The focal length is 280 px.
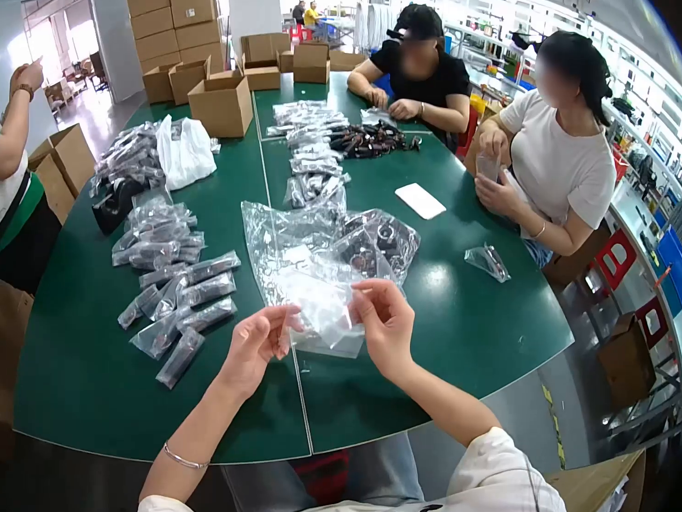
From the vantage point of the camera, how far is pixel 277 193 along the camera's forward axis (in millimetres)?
620

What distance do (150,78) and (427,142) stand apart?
3.973ft

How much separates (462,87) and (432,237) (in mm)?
799

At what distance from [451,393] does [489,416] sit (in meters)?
0.085

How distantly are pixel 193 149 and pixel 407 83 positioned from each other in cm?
94.3

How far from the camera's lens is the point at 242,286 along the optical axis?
45.4cm

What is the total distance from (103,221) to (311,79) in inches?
43.17

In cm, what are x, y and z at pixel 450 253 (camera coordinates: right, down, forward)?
(22.7, -0.6, 55.4)

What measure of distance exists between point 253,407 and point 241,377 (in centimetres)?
8.8

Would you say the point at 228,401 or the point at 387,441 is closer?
the point at 228,401

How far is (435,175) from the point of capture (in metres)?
0.732

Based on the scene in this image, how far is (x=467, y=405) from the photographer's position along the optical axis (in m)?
0.310

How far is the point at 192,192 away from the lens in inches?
24.68

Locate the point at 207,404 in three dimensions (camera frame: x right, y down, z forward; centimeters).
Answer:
(-15.2, 18.0, 27.7)

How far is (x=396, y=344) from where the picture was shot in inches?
12.35

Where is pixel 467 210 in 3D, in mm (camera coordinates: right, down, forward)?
(322, -113, 657)

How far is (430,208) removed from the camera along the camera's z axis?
63.4 cm

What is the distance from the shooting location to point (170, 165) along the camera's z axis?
0.577m

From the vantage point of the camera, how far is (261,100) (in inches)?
39.36
